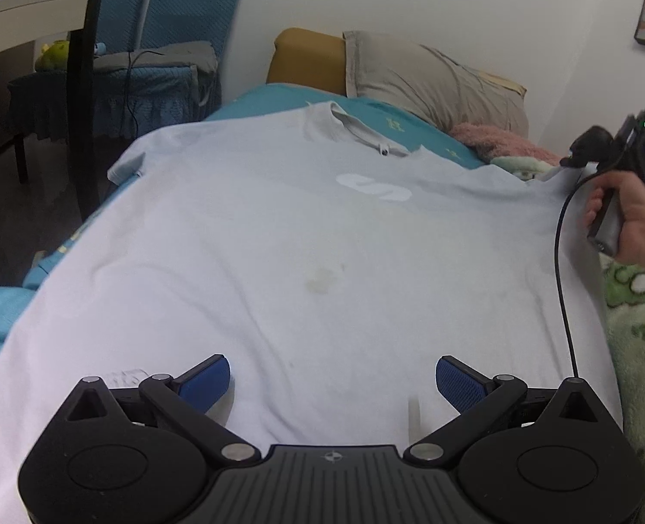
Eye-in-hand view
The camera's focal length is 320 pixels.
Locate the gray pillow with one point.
434,83
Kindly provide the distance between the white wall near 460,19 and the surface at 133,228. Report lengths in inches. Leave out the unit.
48.3
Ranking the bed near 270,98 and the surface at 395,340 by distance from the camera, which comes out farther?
bed near 270,98
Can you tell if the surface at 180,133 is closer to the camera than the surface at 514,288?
no
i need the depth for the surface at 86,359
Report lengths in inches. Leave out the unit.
5.6
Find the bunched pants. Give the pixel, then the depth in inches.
not in the image
